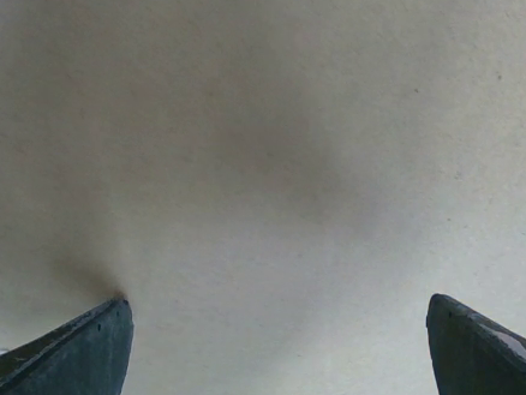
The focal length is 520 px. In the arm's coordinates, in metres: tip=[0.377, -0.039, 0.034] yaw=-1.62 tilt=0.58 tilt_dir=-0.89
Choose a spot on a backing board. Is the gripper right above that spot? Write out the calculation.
Backing board: at (269, 133)
Spot straight below the gripper: (253, 280)
Error right in the picture ≈ 0.006 m
Error up in the picture ≈ 0.046 m
Picture right, in the arm's axes = (cos(yaw), sin(yaw)) = (cos(-1.62), sin(-1.62)) = (-0.049, -0.999)
Picture up, in the arm's axes = (-sin(yaw), cos(yaw)) = (0.999, -0.049)
Move = error right × picture right + error up × picture up = 0.006 × (-0.049, -0.999) + 0.046 × (0.999, -0.049) = (0.046, -0.008) m
Goal = tip + move = (0.377, -0.039) + (0.046, -0.008) = (0.423, -0.047) m
Distance to move = √(0.046² + (-0.008)²) = 0.047 m
Lined up (within 0.02 m)? 0.047 ≥ 0.02, so no
